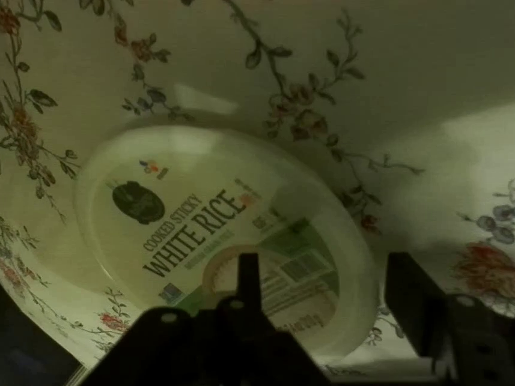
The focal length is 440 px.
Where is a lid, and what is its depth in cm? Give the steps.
Pixel: (195, 196)
Opposite edges: (75, 188), (376, 272)
Apparent size = √((376 - 75)² + (272 - 188)²) = 313 px
True size ≈ 13.5 cm
Depth = focal length · true size / apparent size = 440 · 13.5 / 313 = 19.0 cm
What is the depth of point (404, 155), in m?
0.14
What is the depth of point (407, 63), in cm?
12.5
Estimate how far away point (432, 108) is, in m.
0.13
